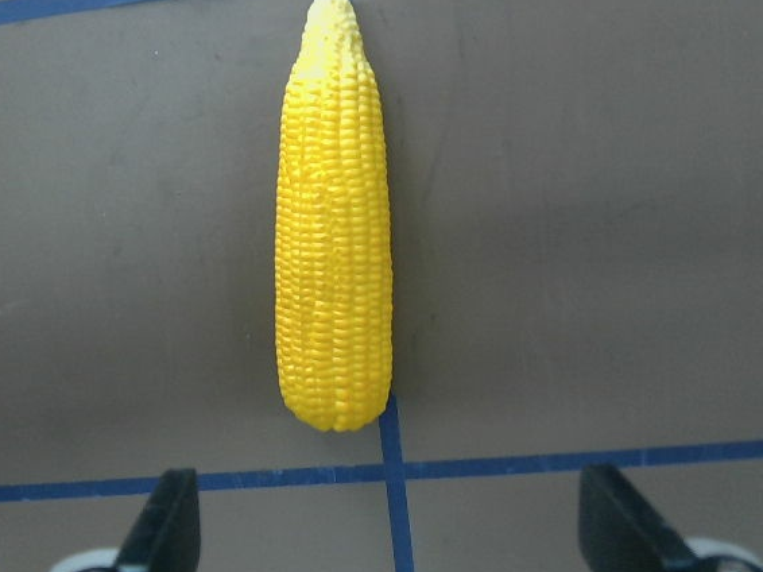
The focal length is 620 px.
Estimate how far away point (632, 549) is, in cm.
11.9
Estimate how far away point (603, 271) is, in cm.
28.6
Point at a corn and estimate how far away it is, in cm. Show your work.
Pixel: (333, 234)
Endpoints: (277, 208), (388, 208)
Size in pixels = 388 - 277 = 111 px
Real size ≈ 4.6 cm
Distance from the camera = focal length * real size / size in pixels = 620 * 4.6 / 111 = 25.7 cm
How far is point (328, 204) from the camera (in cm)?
24.5
